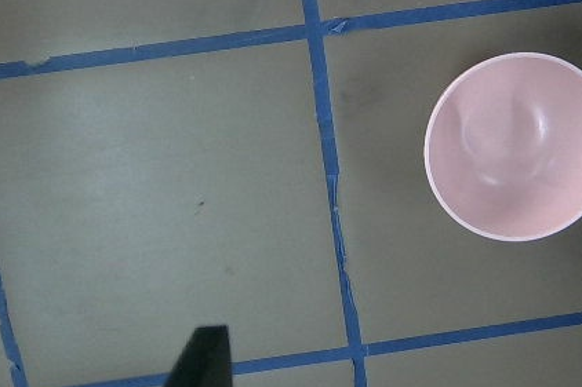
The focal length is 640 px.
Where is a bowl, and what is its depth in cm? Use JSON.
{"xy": [519, 149], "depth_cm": 44.5}
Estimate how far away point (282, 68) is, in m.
0.428
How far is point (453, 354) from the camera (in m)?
0.475
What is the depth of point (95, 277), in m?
0.447
